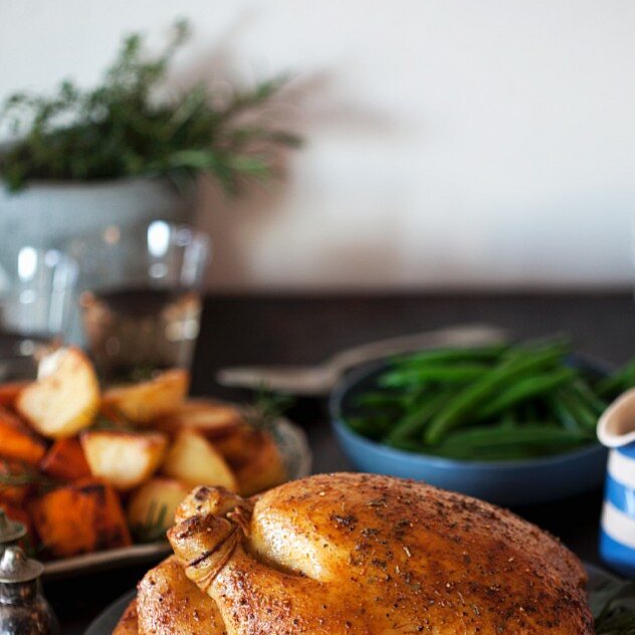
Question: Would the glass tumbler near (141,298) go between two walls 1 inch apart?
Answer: No.

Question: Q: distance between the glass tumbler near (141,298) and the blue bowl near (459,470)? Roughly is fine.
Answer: It comes to 12 inches.

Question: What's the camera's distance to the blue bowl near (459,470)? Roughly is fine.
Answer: It's roughly 42 inches from the lens.

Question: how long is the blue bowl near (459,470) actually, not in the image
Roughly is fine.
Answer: Maybe 6 inches.

